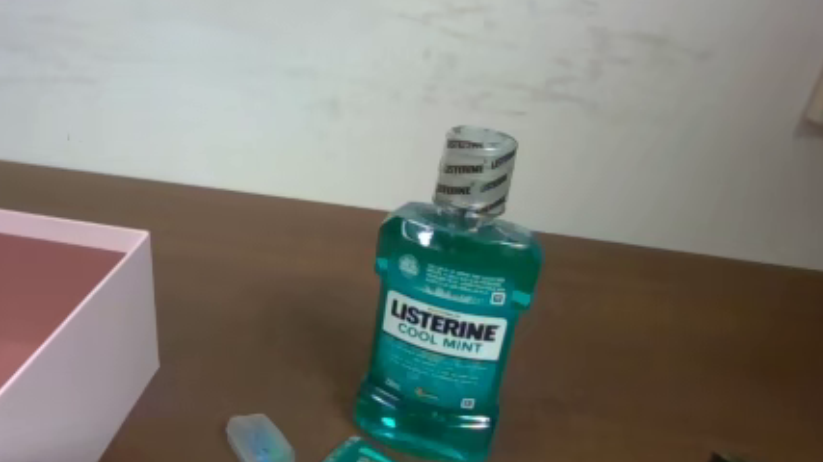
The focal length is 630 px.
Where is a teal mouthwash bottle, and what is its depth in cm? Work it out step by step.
Position in the image: (457, 255)
Endpoints: (379, 273), (525, 309)
Span in pixels = √((525 - 379)² + (309 - 273)²) = 150 px
Physical span ≈ 7.0 cm
Distance = focal length · physical span / span in pixels = 630 · 7.0 / 150 = 29.4 cm
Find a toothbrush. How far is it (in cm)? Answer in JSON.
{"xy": [255, 437], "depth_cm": 32.8}
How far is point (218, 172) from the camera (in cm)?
63.3
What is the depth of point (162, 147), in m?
0.63
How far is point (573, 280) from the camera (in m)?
0.55
